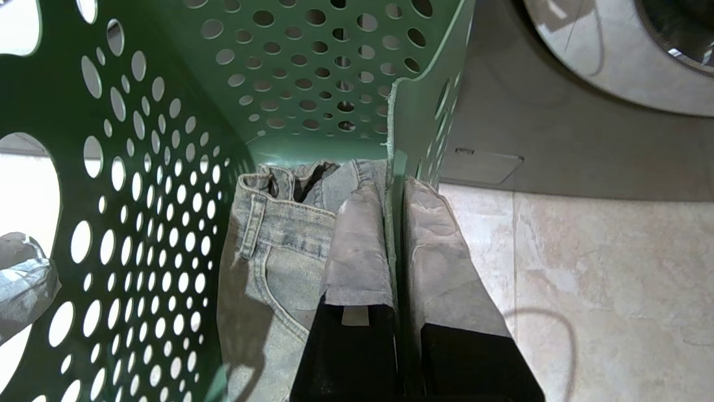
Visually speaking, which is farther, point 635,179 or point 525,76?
point 635,179

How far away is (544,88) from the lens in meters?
0.420

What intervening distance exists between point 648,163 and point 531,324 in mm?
284

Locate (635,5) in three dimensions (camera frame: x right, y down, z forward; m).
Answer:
(0.198, -0.139, 0.301)

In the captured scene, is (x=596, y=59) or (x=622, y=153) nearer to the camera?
(x=596, y=59)

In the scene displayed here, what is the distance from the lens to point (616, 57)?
13.74 inches

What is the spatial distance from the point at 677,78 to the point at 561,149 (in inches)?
7.09

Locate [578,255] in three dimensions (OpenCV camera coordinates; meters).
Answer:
(0.360, 0.090, 0.679)

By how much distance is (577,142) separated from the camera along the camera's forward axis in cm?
51.6

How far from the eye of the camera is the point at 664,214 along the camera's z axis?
69.5 cm

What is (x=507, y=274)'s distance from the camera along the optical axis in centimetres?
67.3

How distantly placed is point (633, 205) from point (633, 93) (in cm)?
38.4

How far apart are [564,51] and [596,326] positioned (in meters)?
0.478

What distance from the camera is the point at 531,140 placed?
0.524 m

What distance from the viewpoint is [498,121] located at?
19.25 inches

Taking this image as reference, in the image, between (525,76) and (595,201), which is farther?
(595,201)

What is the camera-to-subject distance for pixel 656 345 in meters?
0.634

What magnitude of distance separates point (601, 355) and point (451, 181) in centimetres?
35.0

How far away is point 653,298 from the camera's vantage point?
2.150 feet

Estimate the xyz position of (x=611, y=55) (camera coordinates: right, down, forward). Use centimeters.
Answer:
(21.0, -12.0, 34.8)

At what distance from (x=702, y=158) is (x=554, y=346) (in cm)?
32.6
